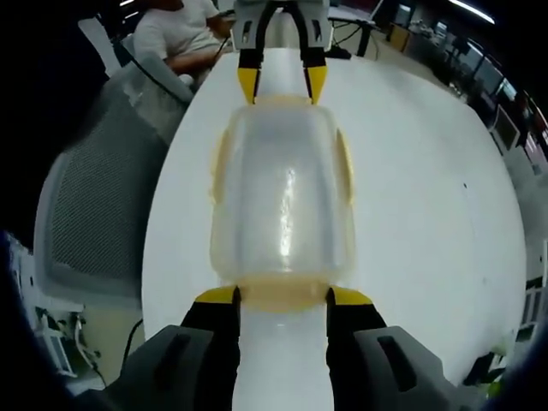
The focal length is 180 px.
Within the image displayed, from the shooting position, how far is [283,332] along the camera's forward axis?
0.543 feet

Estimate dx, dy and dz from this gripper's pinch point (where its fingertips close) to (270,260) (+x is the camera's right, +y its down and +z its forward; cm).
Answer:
(-2.1, -1.2, 2.0)

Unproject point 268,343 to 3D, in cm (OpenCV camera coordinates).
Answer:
(-1.5, 15.1, 16.1)

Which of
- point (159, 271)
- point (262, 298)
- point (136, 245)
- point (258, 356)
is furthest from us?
point (136, 245)

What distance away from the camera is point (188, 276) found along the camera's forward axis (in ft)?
0.614

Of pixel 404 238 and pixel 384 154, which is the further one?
pixel 384 154

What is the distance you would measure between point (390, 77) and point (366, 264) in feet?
1.767

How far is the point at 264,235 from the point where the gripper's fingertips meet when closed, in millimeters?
52

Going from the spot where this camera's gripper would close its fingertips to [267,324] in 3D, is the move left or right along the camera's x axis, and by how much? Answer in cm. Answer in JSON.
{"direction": "left", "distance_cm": 2.7}

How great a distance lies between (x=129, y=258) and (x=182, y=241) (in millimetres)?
136

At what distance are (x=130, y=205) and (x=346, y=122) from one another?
396 millimetres

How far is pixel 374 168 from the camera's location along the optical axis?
237 mm

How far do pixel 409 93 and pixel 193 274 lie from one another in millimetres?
628

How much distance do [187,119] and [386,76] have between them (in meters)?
0.542

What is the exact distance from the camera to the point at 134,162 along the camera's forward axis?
0.238 m

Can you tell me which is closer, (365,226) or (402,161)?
(365,226)

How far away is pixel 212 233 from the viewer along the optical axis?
19.8 cm

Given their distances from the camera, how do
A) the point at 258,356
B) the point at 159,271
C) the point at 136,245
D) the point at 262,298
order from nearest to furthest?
1. the point at 262,298
2. the point at 258,356
3. the point at 159,271
4. the point at 136,245

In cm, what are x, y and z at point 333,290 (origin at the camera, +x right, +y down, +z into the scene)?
(3.2, 5.1, 10.0)

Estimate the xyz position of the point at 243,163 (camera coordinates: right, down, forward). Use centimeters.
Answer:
(-4.1, -4.9, 18.8)

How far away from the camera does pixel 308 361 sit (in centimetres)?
15.1

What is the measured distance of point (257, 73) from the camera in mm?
146

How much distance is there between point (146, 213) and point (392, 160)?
0.438 metres

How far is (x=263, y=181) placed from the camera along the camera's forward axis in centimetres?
17.9

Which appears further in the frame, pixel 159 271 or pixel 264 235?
pixel 159 271

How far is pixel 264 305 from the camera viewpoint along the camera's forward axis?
11.5 centimetres

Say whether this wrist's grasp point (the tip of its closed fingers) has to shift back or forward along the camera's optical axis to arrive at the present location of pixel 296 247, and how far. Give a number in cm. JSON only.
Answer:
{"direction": "forward", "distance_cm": 2.6}
